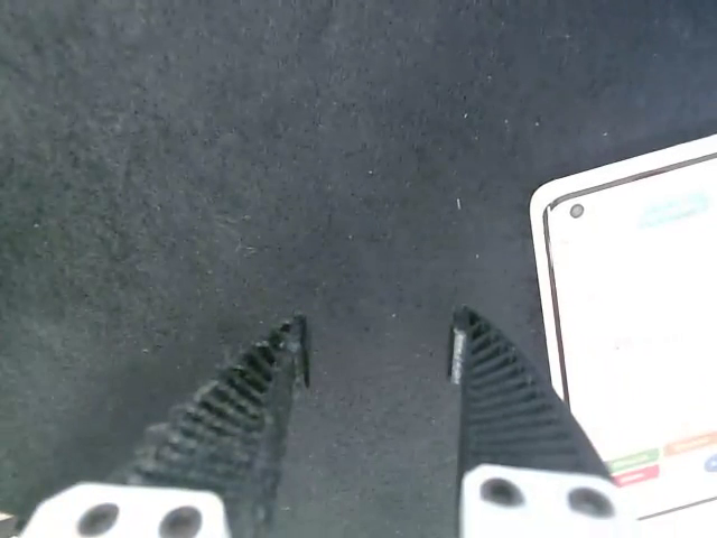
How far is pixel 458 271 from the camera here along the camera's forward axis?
0.18 meters

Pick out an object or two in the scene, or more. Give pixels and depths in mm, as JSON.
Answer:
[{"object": "black table", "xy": [223, 167], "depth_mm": 158}, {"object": "screen", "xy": [639, 336], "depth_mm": 188}]

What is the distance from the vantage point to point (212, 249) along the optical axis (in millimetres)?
168

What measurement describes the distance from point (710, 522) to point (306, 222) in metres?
0.23

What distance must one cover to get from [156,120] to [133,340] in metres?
0.08

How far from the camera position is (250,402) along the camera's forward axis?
100 millimetres

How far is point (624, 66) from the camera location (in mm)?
154

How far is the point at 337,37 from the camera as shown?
0.478 ft

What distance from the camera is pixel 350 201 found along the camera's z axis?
16.5 centimetres

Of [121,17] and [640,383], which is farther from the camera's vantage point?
[640,383]

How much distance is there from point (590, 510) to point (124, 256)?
5.80 inches

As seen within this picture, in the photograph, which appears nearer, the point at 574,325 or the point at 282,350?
the point at 282,350

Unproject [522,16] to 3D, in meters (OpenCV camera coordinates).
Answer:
(0.049, -0.071, 0.147)

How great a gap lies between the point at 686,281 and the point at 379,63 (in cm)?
13.1

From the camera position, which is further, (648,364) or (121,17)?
(648,364)

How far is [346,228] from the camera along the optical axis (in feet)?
0.55

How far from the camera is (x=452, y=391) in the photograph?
0.20 metres

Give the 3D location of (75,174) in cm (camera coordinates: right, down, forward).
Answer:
(-8.3, -2.8, 15.6)
